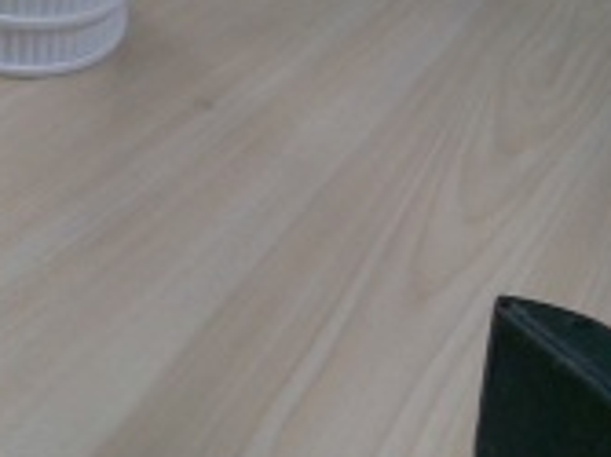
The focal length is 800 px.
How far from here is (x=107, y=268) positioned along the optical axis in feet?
0.57

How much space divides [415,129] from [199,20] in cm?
7.8

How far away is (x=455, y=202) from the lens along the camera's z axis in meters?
0.24

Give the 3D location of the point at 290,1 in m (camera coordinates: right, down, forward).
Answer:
(-0.007, -0.080, 0.294)

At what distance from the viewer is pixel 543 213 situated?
0.828 feet

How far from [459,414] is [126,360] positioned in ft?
0.25

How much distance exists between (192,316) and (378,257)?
0.06 m

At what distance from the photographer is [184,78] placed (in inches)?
9.38

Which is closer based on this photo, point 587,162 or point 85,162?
point 85,162

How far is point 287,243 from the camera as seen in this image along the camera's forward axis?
0.664 ft

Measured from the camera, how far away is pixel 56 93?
8.38 inches

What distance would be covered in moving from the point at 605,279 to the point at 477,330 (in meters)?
0.05

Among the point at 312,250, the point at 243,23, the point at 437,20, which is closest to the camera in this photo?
the point at 312,250

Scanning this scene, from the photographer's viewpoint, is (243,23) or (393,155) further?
(243,23)

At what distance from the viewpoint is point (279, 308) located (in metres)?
0.18

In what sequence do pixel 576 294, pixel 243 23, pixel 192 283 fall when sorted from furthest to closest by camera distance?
pixel 243 23
pixel 576 294
pixel 192 283

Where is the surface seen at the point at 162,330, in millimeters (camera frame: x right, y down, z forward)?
(-31, 22, 169)

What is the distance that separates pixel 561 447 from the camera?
0.289 feet

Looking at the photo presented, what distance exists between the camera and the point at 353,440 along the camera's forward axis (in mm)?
166

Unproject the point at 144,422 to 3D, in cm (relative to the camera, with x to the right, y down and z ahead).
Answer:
(-3.1, 3.8, 15.1)

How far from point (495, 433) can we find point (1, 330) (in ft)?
0.32

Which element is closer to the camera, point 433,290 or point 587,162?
point 433,290

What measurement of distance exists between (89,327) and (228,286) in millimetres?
36
